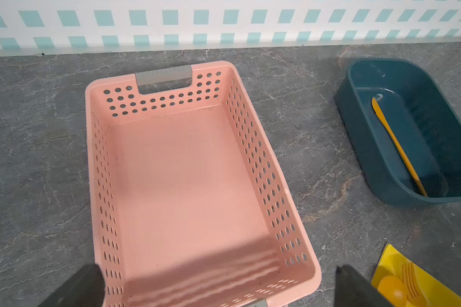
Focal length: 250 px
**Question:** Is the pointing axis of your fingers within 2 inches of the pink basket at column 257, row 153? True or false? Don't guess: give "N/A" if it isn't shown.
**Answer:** false

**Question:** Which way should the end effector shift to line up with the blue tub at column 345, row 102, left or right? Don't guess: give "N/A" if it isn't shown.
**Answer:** right

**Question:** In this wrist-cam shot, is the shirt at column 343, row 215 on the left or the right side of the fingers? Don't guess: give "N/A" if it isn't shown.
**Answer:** N/A

